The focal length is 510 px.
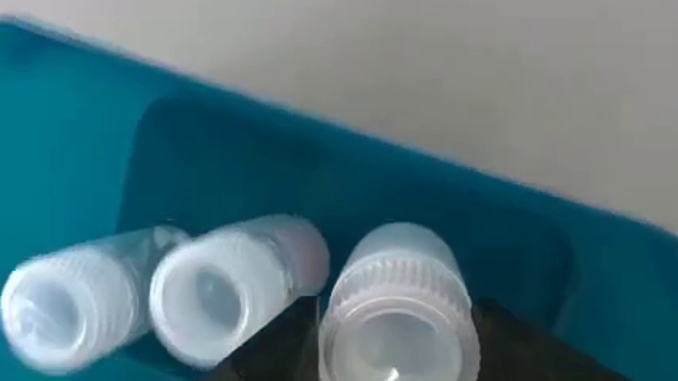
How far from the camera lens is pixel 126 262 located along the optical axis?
149 millimetres

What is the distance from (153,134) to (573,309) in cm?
15.9

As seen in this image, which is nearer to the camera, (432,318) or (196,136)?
(432,318)

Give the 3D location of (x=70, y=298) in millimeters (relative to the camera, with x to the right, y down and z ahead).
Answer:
(-72, 29, 136)

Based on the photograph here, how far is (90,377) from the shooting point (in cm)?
18.7

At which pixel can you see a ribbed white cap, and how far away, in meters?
[398, 336], 0.091 meters

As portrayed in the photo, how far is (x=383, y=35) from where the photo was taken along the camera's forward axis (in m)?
0.173

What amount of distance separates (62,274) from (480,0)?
0.483 feet

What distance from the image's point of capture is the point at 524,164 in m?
0.165

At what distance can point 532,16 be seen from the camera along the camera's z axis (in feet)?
0.532

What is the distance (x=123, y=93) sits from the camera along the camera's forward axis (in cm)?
18.3

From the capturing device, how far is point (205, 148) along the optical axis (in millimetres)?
187

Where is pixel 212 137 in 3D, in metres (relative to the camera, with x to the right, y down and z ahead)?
(-0.045, -0.019, 0.186)

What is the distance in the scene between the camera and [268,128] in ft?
0.594

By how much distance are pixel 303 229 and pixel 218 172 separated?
0.043 m

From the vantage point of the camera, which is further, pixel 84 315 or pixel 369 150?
pixel 369 150

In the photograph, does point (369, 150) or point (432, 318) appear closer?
point (432, 318)

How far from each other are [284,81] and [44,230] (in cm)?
9.5
